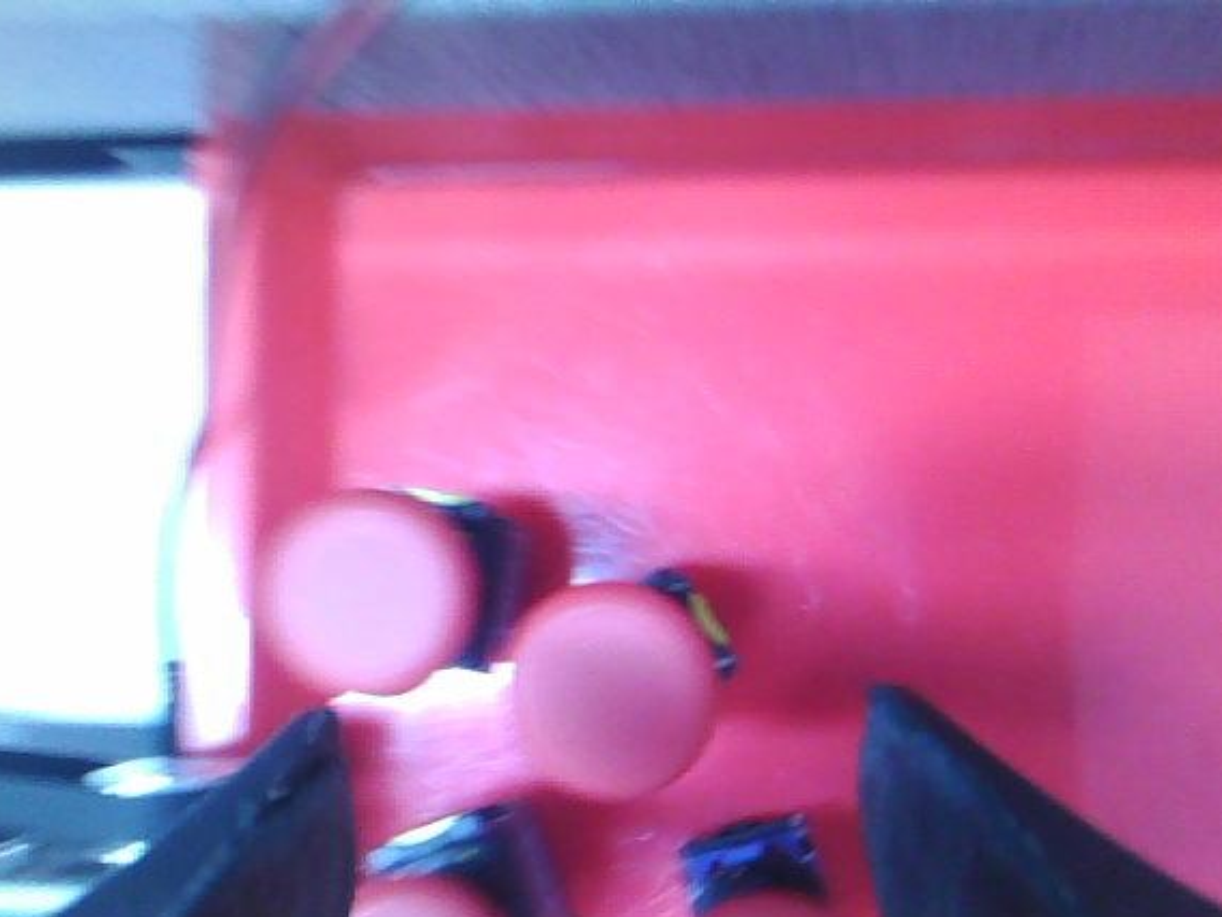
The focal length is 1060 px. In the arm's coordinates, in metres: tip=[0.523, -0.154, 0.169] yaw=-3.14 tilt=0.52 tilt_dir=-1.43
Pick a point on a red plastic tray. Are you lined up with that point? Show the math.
Red plastic tray: pixel (816, 367)
Spot straight below the gripper: (648, 736)
Gap right in the picture ≈ 0.039 m
Gap up in the picture ≈ 0.081 m
Picture right, in the arm's axes = (cos(yaw), sin(yaw)) = (cos(-3.14), sin(-3.14)) = (-1.000, -0.002)
Picture up, in the arm's axes = (-sin(yaw), cos(yaw)) = (0.002, -1.000)
Move = gap right × picture right + gap up × picture up = 0.039 × (-1.000, -0.002) + 0.081 × (0.002, -1.000) = (-0.039, -0.081) m
Goal = tip + move = (0.523, -0.154) + (-0.039, -0.081) = (0.484, -0.235) m
Length of the move = √((-0.039)² + (-0.081)²) = 0.090 m
Lined up (within 0.02 m)? 0.090 ≥ 0.02, so no
